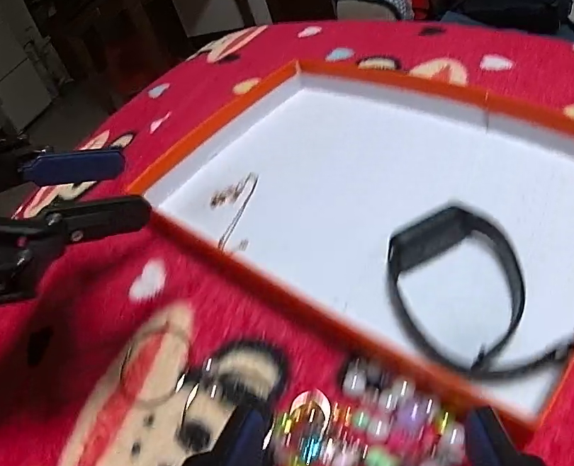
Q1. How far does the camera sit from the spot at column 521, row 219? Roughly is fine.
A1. 21 centimeters.

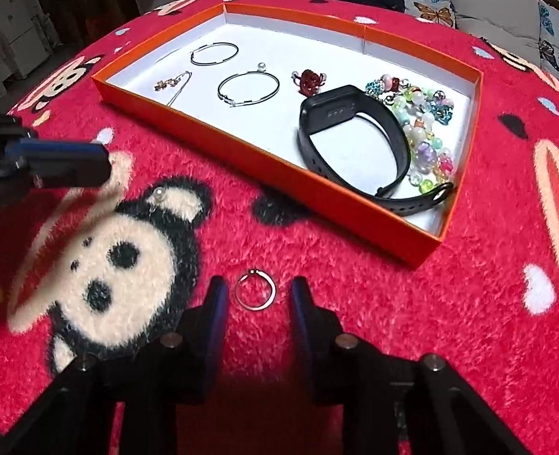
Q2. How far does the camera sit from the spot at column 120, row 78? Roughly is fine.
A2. 23 centimeters.

